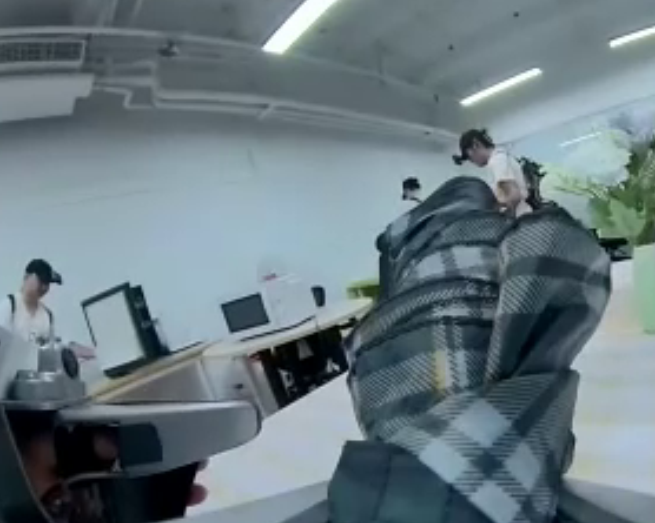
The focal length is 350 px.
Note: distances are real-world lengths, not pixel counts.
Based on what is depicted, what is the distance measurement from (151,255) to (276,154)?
1.91 m

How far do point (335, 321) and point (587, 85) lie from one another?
19.658 feet

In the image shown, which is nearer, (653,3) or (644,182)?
(644,182)

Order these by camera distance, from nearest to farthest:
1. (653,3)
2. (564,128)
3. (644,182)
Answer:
(644,182) → (653,3) → (564,128)

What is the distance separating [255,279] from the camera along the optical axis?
4.08 meters

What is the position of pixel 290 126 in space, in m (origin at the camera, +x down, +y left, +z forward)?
(-1.748, 0.522, 4.715)

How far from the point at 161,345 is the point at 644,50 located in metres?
7.14

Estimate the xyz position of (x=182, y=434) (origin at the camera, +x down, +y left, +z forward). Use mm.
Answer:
(81, 75, 169)

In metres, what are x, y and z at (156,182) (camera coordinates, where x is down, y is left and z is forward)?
(-0.787, 1.725, 3.665)

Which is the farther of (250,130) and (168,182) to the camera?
(250,130)

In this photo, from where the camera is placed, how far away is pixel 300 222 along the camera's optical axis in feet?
14.96

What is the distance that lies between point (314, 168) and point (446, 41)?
2.87 metres

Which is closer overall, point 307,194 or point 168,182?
point 168,182

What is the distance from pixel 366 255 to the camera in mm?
5079

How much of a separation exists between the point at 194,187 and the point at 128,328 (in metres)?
2.10

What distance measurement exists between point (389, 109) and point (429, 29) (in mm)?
1399

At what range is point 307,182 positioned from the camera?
4732mm

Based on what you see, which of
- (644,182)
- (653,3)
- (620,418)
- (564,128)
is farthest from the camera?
(564,128)

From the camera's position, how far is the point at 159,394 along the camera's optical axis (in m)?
3.22

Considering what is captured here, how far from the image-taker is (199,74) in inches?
150.83

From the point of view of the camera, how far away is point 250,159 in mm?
4309

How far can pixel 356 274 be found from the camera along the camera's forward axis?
4.92 metres

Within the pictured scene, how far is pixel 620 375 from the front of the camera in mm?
301
